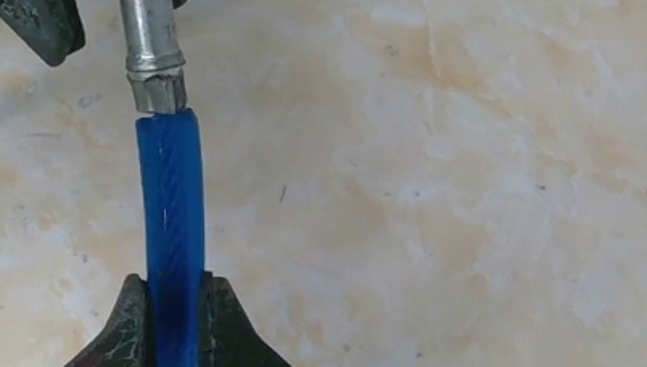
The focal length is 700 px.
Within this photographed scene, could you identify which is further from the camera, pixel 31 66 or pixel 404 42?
pixel 404 42

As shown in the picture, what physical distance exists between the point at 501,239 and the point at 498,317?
0.033 metres

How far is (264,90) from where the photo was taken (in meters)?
0.302

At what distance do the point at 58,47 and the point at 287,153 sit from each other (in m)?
0.176

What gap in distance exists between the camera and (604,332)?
0.301m

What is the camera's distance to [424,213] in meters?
0.300

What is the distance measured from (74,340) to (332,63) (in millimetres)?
160

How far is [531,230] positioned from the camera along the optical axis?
1.008ft

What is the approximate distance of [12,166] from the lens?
0.889ft

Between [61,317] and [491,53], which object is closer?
[61,317]

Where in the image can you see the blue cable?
(173, 206)

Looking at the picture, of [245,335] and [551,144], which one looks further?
[551,144]

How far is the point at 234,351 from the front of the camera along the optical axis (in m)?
0.099

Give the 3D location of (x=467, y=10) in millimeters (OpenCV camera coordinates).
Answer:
(64, -79, 332)

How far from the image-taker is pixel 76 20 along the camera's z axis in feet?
0.405

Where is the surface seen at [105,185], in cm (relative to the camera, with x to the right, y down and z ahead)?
(-9.0, 0.1, 27.7)

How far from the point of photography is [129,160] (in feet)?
0.924

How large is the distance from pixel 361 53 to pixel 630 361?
0.167 m
